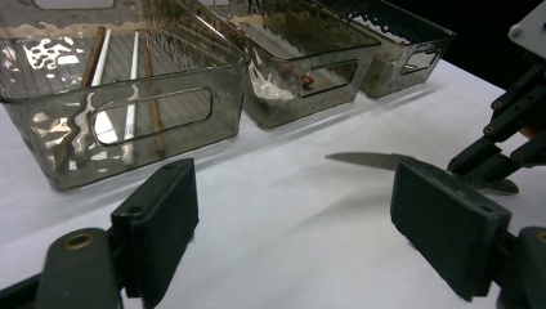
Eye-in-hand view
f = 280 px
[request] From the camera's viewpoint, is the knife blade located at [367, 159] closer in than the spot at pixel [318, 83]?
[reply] Yes.
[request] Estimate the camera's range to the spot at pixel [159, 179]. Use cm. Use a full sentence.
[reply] The z-distance from the camera to the spot at pixel [159, 179] is 8.1 centimeters.
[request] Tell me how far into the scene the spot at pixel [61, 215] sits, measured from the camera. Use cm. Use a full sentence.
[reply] The distance between the lens and the spot at pixel [61, 215] is 18.0 centimeters.
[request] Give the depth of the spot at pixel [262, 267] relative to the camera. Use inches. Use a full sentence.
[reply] The range from the camera to the spot at pixel [262, 267] is 7.1 inches.
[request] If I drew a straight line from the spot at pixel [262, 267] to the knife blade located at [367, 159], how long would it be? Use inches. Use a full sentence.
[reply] The straight-line distance between the spot at pixel [262, 267] and the knife blade located at [367, 159] is 6.2 inches.
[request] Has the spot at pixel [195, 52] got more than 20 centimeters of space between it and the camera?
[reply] Yes.
